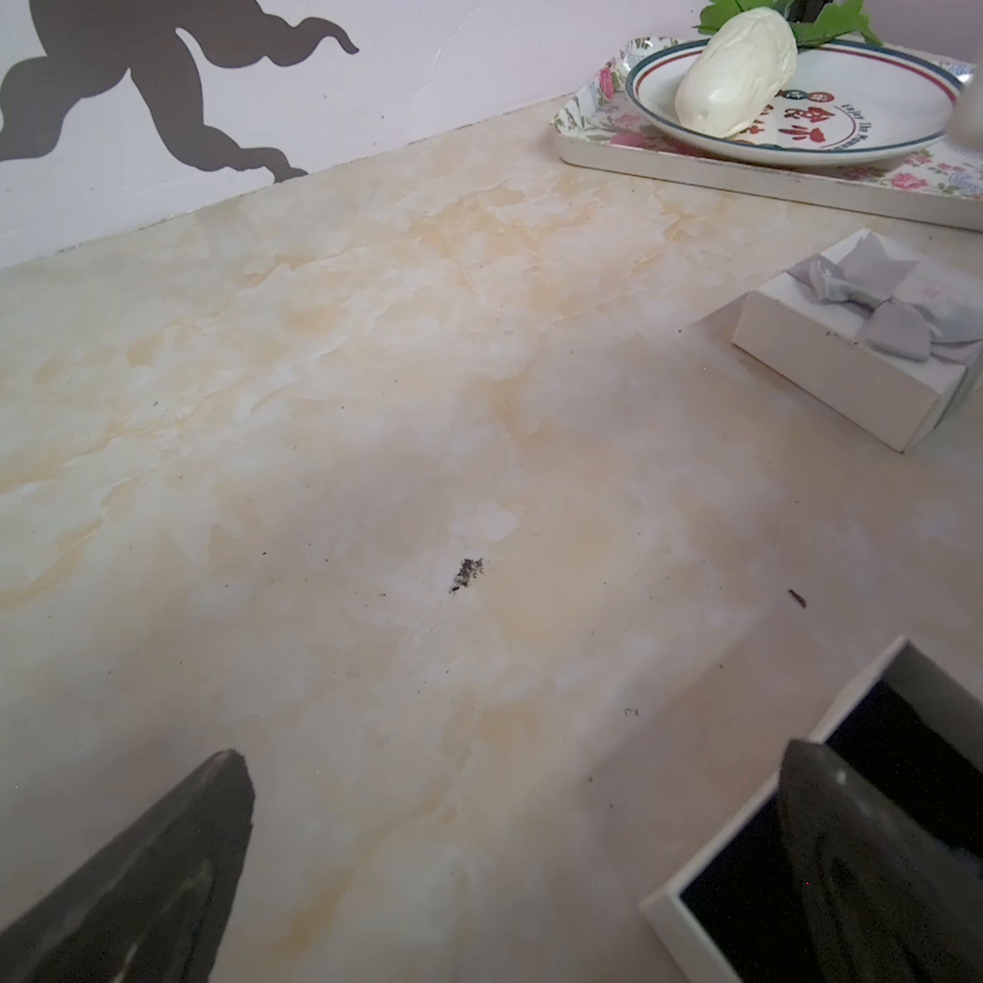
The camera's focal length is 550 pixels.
How big is the gap between the gripper tips and the tray located at [980, 206] in centimeters? Leave out the unit. 34.6
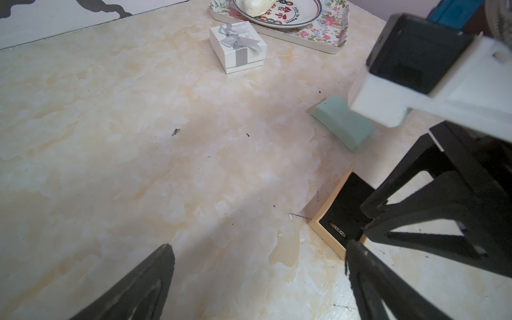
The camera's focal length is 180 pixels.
How big is the gap between the gripper tips and the box located at [242, 58] in centimeters? Leave out the unit. 28.0
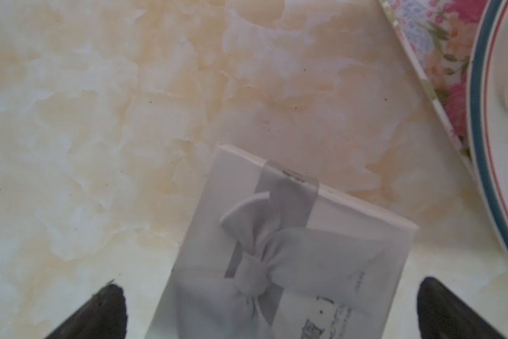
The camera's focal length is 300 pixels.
How big is the gap between the gripper tips and the white bow-topped box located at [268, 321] in centimeters? Leave out the unit. 0.9
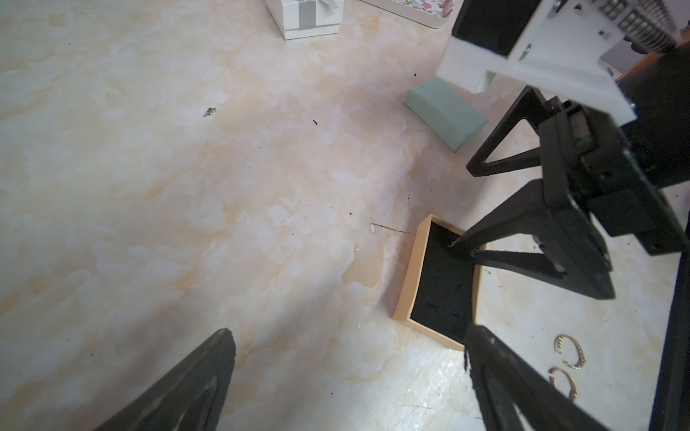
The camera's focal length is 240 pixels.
How big is the gap between the gripper tips and the black foam insert located at [442, 310] in centimeters? Leave out the unit. 9.2
